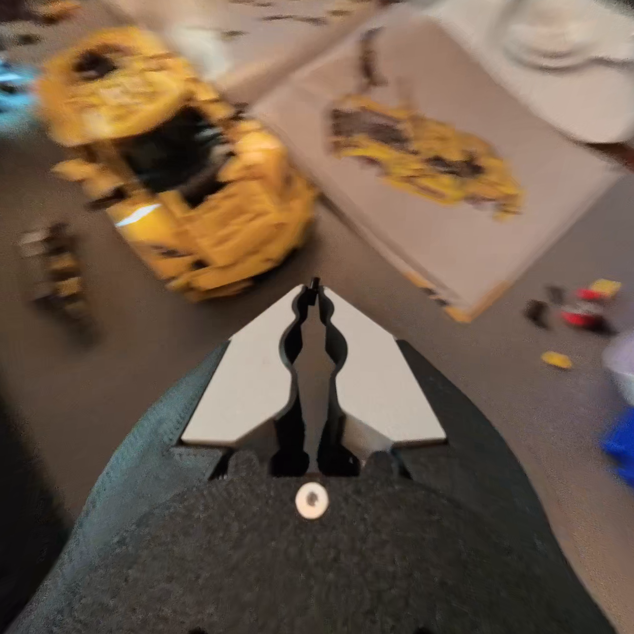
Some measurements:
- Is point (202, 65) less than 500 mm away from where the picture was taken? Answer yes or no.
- Yes
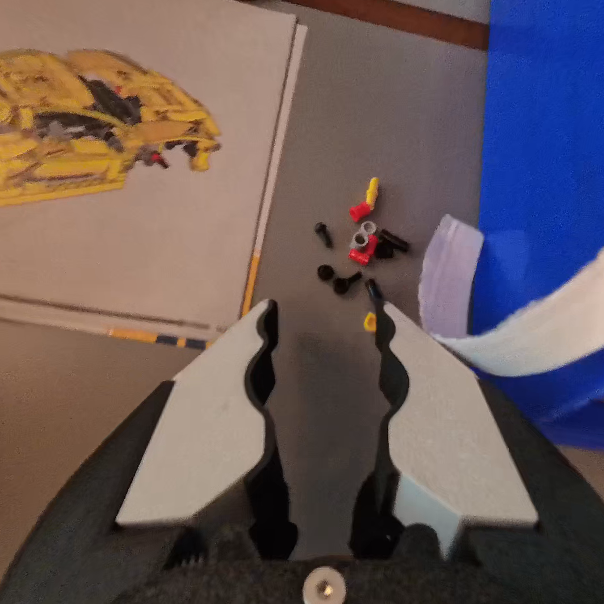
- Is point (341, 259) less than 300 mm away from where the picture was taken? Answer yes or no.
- Yes
